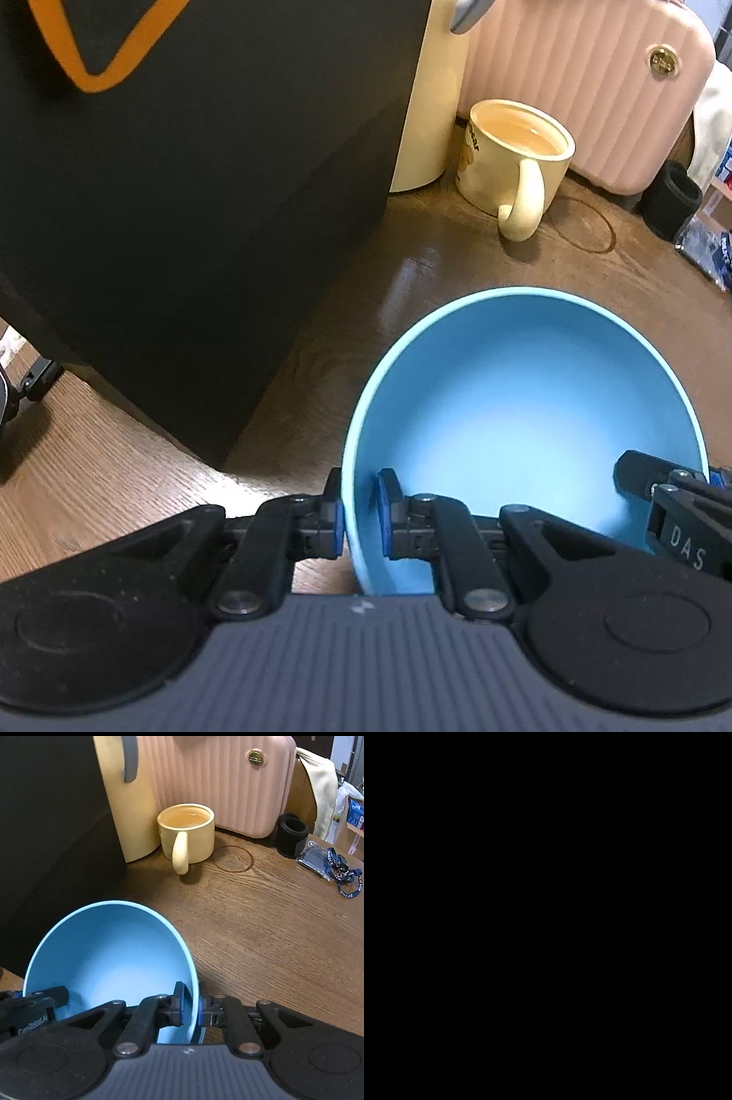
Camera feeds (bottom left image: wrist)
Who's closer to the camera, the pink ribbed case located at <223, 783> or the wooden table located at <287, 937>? The nearer one is the wooden table.
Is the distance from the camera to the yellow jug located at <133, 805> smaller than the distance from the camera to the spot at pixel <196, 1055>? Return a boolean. False
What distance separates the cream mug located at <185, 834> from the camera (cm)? Approximately 30.0 centimeters.
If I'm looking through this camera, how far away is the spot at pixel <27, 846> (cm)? 16.8 centimeters from the camera.
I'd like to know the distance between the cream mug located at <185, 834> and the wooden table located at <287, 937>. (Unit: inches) Straight line: 8.4 inches.
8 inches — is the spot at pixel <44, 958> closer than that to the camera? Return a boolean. True
